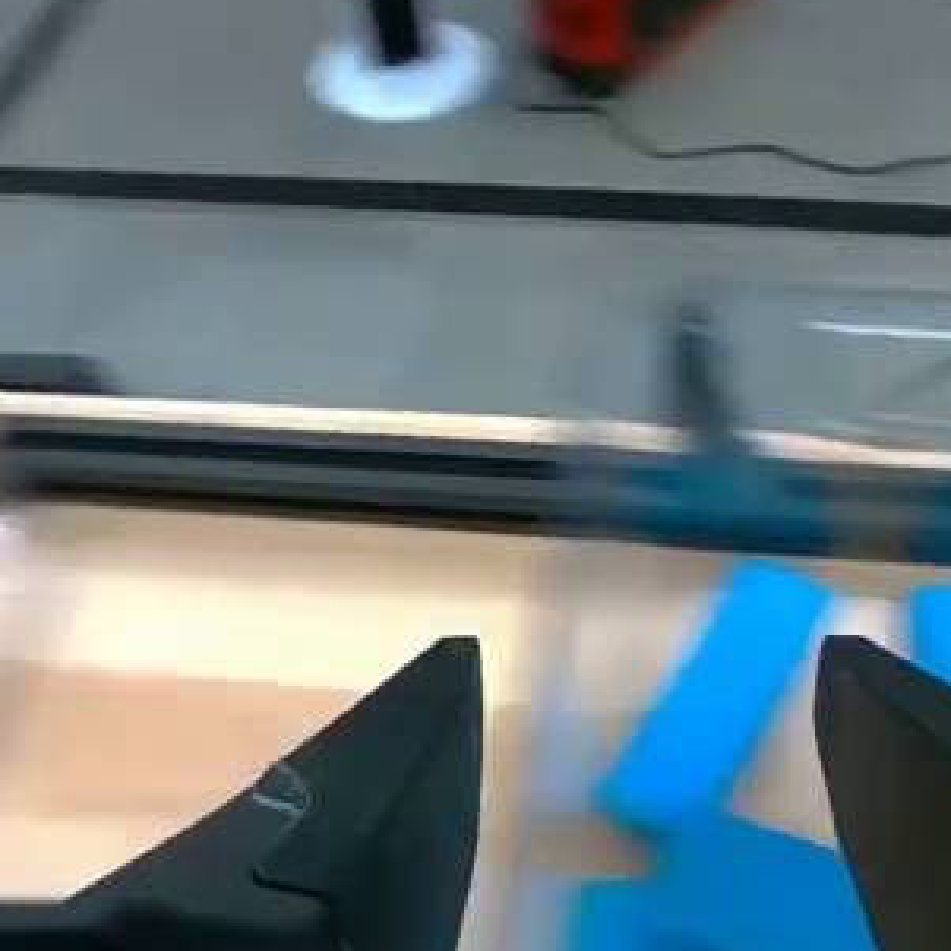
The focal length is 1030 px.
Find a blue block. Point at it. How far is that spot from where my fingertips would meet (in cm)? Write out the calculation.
Where the fingertips would meet: at (675, 688), depth ≈ 10.9 cm
Blue block: at (690, 747), depth ≈ 24.3 cm
Ahead = object depth - fingertip depth = 24.3 - 10.9 = 13.4 cm
Right of the fingertips ≈ 1.7 cm
Down from the fingertips ≈ 3.7 cm
Distance = √(ahead² + right² + down²) = √(13.4² + 1.7² + 3.7²) = 14.0 cm
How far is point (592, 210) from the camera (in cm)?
162.6
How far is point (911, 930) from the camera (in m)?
0.086
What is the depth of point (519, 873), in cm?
24.8
